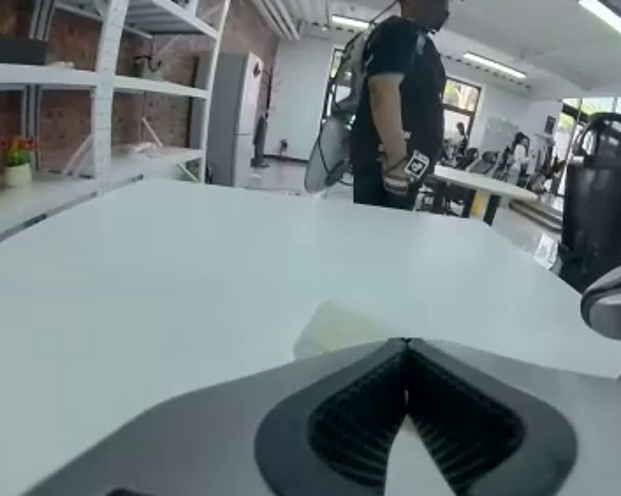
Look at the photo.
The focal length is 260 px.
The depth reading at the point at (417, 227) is 0.48 m.
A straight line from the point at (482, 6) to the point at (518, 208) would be 3.89 m long.
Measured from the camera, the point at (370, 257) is 0.36 m away.
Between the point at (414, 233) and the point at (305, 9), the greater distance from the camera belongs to the point at (305, 9).
